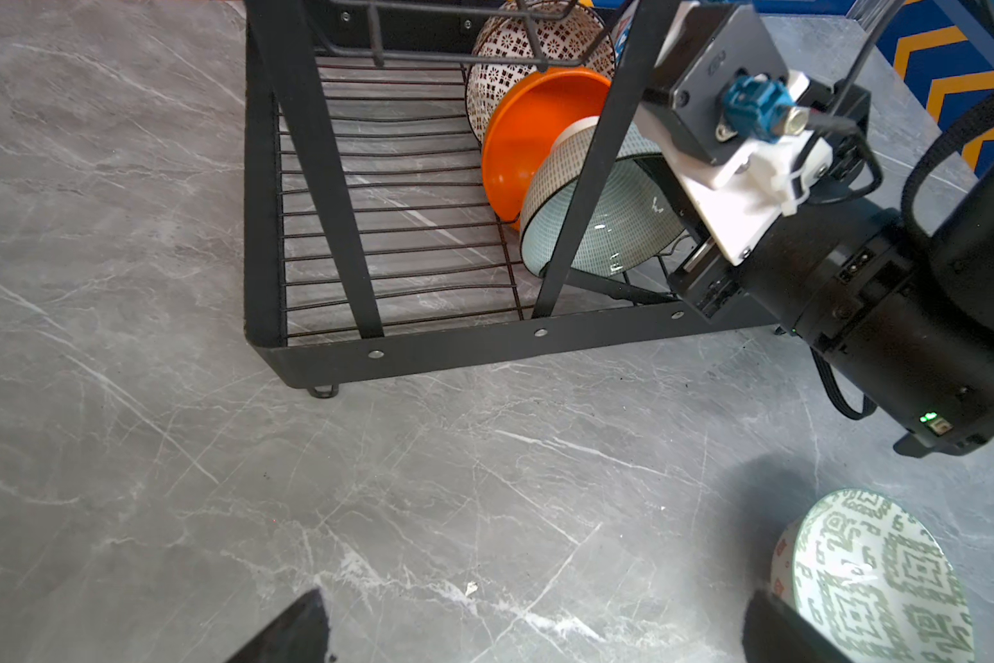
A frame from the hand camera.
**Along the approach vector, what's the offset from the TCP to the grey-green geometric bowl at <886, 592>? Roughly is fine. Write numbers in words.**
Thirteen centimetres.

**Is the grey-green geometric bowl at <886, 592> leftward or rightward of the gripper?**
Right.

